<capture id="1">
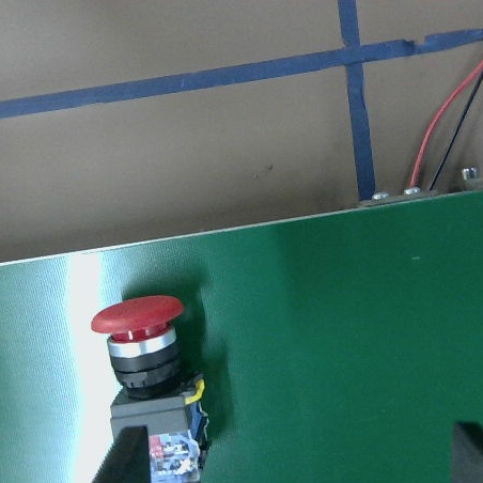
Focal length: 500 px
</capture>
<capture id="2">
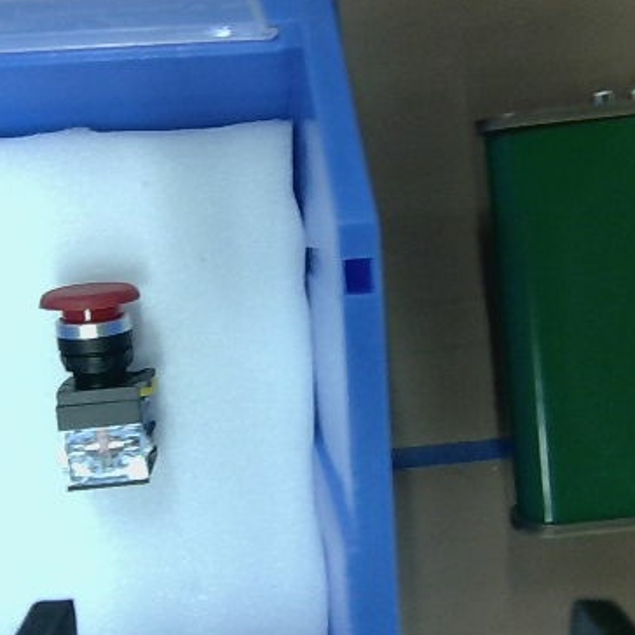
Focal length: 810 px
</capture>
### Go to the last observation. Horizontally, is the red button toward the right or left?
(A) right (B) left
B

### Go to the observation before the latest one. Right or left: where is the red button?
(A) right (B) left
B

